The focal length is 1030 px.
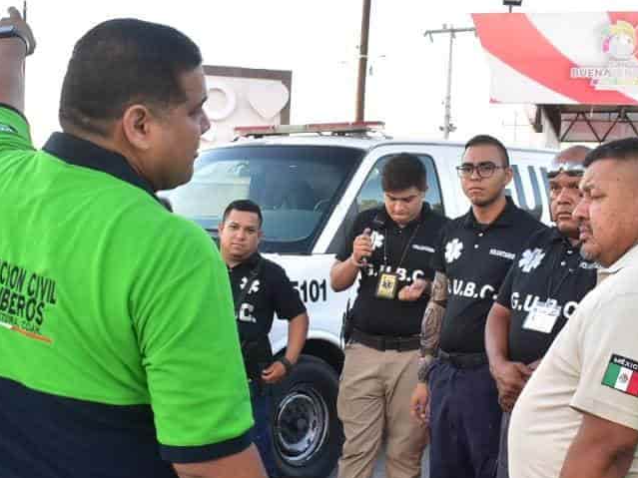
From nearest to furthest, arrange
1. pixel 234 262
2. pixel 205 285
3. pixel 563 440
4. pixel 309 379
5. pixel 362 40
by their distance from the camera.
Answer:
pixel 205 285
pixel 563 440
pixel 234 262
pixel 309 379
pixel 362 40

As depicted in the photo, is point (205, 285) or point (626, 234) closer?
point (205, 285)

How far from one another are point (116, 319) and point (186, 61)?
54 centimetres

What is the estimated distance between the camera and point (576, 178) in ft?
14.1

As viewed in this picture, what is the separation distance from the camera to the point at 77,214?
1.83 metres

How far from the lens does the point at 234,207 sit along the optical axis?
5.28 metres

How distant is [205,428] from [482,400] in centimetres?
298

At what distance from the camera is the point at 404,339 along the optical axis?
5.54 metres

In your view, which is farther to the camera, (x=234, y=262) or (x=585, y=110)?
(x=585, y=110)

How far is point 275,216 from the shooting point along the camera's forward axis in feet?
21.9

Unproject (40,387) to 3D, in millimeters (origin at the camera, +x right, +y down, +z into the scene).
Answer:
(-505, 270, 1847)

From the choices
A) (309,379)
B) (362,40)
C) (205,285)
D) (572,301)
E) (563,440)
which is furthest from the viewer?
(362,40)

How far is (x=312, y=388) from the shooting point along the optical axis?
6446mm

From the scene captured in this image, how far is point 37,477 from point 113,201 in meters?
0.53

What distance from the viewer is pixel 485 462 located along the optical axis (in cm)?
452

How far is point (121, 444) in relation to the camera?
1.85m

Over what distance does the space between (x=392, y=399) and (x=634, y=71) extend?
22.2m

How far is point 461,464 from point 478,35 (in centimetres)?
2208

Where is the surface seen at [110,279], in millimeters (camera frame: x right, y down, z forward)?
(-358, 71, 1756)

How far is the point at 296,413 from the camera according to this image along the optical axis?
645 cm

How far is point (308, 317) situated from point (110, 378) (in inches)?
154

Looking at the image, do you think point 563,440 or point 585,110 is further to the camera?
point 585,110

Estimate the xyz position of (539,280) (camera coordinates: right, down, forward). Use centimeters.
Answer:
(87, 17, 406)
